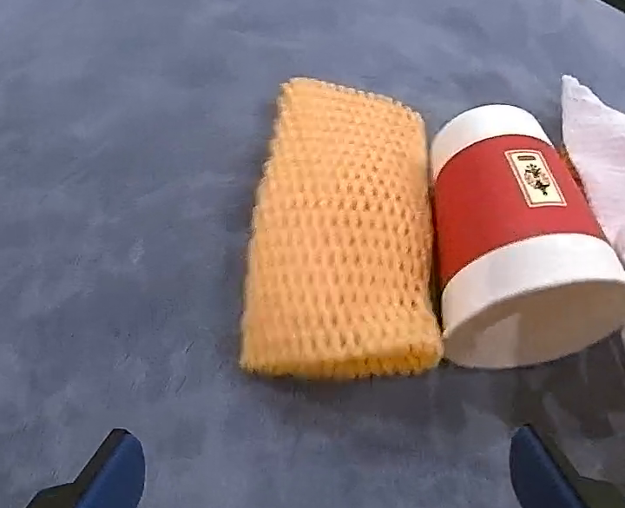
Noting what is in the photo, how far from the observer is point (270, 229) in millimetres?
188

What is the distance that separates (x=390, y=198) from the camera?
0.199 m

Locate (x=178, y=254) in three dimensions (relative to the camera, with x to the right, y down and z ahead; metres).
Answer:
(-0.050, 0.000, 0.196)

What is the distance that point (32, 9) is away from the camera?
0.825 feet

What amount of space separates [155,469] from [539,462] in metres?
0.119

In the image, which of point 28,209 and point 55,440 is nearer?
point 55,440

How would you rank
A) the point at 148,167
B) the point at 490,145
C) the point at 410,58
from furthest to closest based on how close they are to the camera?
the point at 410,58 > the point at 148,167 > the point at 490,145

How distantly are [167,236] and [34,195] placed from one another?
0.200 ft

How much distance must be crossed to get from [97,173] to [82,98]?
4.7 centimetres

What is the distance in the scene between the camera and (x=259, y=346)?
174mm

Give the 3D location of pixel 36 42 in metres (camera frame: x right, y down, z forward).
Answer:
(-0.145, -0.112, 0.239)

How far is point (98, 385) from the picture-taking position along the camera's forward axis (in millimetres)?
167

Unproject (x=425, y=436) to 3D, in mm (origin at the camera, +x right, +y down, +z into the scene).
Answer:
(40, 64, 179)

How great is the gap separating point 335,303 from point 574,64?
0.866ft

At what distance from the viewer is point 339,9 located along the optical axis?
0.946ft

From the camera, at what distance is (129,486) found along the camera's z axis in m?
0.105

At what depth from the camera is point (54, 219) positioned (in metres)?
0.194

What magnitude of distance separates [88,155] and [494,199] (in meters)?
0.162

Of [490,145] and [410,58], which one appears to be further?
[410,58]

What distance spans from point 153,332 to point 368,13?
0.221 meters

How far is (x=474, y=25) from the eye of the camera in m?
0.309

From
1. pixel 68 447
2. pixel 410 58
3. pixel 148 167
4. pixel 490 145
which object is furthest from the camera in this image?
pixel 410 58

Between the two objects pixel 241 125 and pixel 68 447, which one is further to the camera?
pixel 241 125
